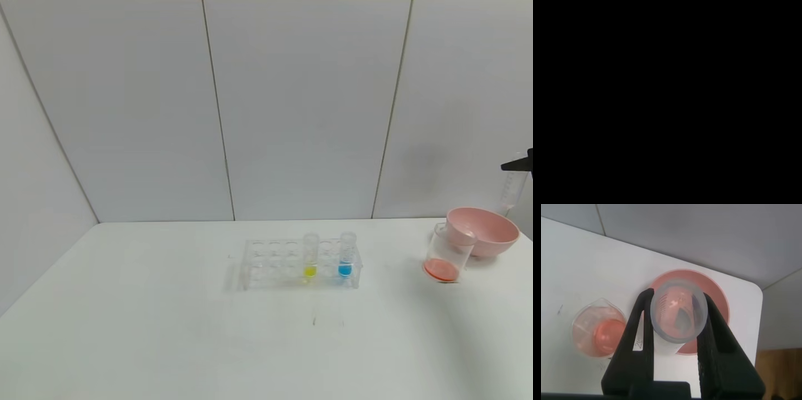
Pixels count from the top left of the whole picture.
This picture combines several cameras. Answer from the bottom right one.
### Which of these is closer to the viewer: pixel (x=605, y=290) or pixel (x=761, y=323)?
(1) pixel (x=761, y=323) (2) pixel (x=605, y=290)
2

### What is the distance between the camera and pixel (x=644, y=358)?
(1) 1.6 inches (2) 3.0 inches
2

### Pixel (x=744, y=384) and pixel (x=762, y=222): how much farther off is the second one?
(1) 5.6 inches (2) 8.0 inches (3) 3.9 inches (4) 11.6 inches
2

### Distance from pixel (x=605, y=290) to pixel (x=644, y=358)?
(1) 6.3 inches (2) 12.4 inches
2

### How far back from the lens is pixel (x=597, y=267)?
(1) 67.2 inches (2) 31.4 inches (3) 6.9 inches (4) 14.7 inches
4

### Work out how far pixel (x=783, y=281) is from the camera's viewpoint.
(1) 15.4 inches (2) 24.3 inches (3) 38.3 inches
1

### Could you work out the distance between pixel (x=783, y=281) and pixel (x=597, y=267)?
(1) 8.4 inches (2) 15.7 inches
2

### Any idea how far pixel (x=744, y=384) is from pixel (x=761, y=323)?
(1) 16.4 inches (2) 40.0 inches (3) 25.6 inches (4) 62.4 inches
3

